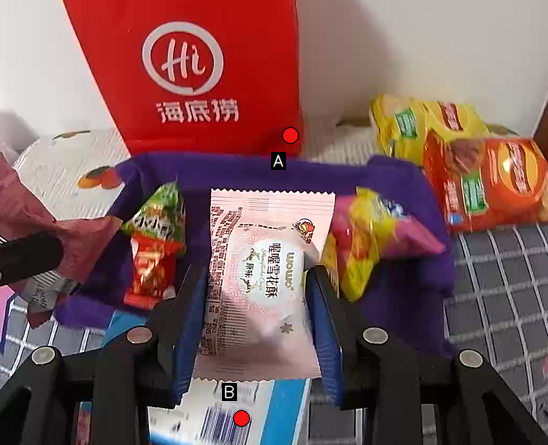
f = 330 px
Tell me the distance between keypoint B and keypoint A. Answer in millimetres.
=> 288mm.
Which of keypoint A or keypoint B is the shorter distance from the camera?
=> Keypoint B.
